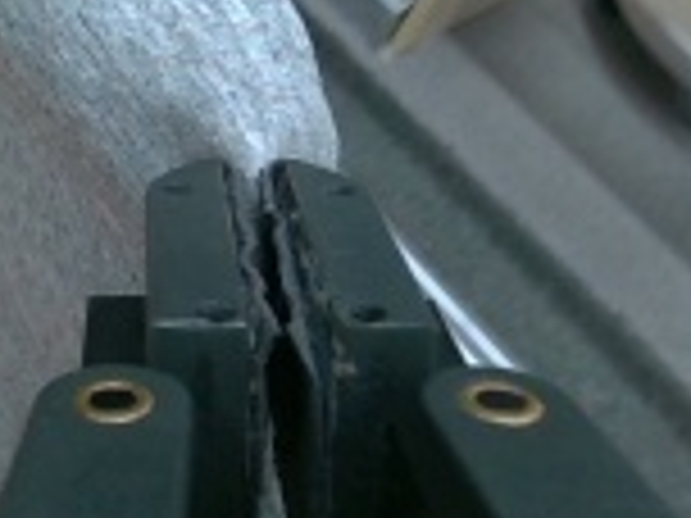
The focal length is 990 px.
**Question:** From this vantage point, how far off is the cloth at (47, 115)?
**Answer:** 5.1 inches

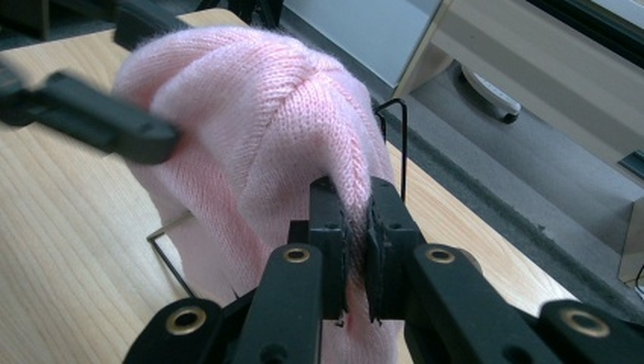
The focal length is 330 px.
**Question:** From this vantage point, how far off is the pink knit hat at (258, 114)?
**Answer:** 3.7 inches

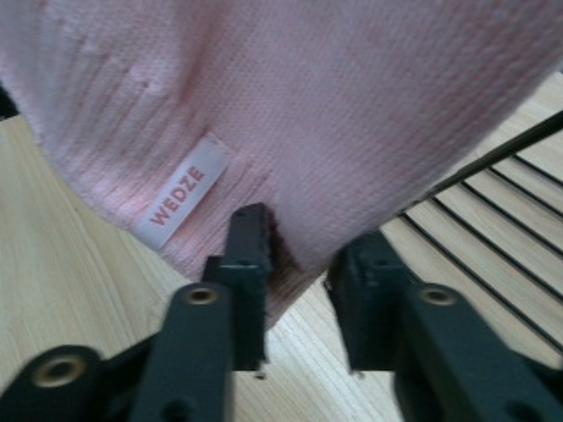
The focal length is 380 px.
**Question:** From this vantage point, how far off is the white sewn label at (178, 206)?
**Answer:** 5.0 inches

